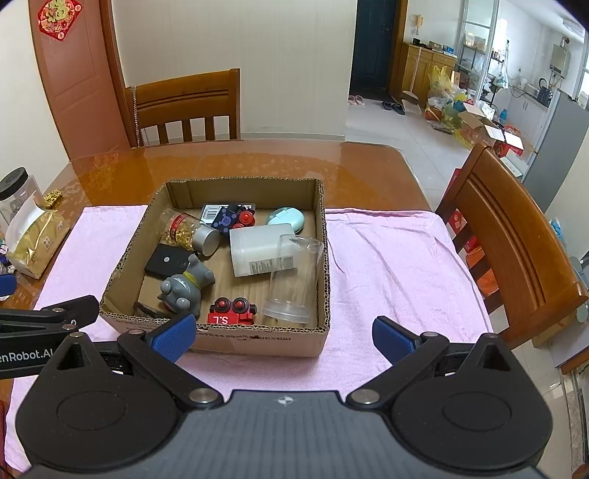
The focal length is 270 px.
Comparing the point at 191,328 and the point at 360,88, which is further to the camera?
the point at 360,88

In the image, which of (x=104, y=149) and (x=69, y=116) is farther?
(x=104, y=149)

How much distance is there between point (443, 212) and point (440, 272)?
0.833 ft

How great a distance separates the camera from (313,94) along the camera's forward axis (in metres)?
1.821

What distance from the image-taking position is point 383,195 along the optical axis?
49.1 cm

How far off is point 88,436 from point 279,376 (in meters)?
0.273

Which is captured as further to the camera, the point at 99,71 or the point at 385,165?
the point at 99,71

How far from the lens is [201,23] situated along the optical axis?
1337 mm

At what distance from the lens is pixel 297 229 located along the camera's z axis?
0.390 m

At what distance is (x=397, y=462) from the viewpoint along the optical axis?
3.5 cm

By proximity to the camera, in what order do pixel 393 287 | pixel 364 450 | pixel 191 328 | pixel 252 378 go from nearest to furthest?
1. pixel 364 450
2. pixel 191 328
3. pixel 252 378
4. pixel 393 287

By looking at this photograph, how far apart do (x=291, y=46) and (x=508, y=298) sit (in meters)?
1.947

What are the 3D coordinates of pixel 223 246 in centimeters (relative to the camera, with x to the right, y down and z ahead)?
(-8.7, -0.9, 38.7)

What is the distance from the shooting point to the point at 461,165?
80.81 inches

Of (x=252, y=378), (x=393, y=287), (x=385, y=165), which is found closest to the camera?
(x=252, y=378)

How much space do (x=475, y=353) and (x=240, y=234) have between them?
11.86 inches

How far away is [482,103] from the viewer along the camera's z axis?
2365mm

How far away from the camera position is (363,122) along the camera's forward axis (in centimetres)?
246.3

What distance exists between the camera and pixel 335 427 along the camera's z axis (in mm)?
46

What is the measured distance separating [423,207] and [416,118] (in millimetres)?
2981

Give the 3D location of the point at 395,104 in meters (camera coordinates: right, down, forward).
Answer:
(1.391, -1.867, 2.879)

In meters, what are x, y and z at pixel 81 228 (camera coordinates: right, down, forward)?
(-0.401, -0.049, 0.431)

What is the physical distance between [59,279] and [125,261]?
20.3 centimetres
